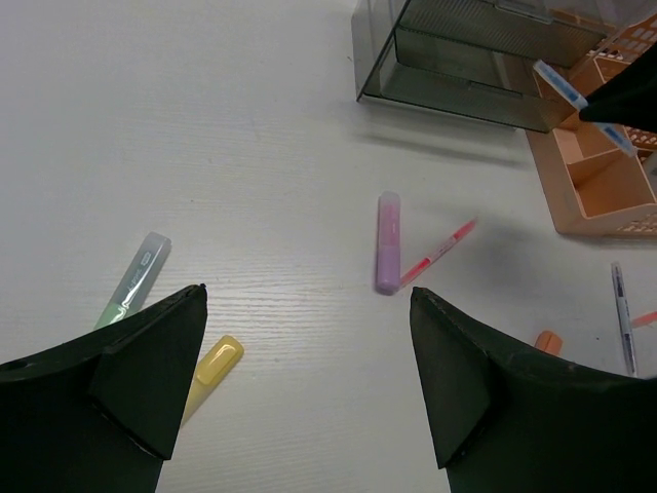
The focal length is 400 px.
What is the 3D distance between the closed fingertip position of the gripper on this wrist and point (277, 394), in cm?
23.5

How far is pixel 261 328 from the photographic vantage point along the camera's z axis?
0.374 metres

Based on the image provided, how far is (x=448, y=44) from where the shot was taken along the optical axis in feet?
1.500

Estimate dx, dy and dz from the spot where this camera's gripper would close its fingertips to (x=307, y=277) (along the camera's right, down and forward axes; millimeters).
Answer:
(-8, 11, 256)

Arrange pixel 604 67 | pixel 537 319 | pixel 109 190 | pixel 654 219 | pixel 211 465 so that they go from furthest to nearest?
pixel 604 67, pixel 654 219, pixel 537 319, pixel 109 190, pixel 211 465

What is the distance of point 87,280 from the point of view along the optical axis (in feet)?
1.140

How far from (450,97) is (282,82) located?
0.660 feet

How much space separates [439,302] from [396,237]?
0.318m

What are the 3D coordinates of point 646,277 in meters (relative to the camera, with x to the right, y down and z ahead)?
(0.444, 0.037, 0.543)

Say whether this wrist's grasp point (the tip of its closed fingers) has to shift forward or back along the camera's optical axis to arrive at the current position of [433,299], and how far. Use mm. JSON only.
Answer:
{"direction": "back", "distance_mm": 25}

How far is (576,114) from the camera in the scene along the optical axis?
555mm

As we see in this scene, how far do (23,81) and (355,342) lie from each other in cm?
42.4

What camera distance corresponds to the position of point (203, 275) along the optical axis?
378 millimetres

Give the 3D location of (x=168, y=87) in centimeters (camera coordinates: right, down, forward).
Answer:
(-17.0, -18.2, 44.8)

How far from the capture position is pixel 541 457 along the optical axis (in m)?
0.063

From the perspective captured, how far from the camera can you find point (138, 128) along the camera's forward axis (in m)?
0.418

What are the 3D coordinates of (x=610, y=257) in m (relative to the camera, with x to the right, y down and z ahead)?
(0.392, 0.009, 0.540)

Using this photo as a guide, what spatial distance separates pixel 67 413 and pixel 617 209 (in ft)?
2.043

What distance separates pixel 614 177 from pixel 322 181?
1.274 ft

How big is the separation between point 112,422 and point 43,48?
491 millimetres

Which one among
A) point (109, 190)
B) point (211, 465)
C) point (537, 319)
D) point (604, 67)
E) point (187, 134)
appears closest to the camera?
point (211, 465)

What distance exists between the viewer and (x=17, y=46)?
417 mm

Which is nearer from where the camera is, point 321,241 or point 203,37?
point 321,241

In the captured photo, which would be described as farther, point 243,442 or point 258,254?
point 258,254

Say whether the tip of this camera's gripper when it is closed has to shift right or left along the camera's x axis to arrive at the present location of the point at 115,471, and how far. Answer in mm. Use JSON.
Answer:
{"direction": "left", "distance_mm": 39}

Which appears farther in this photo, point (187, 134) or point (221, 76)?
point (221, 76)

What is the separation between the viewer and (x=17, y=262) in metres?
0.338
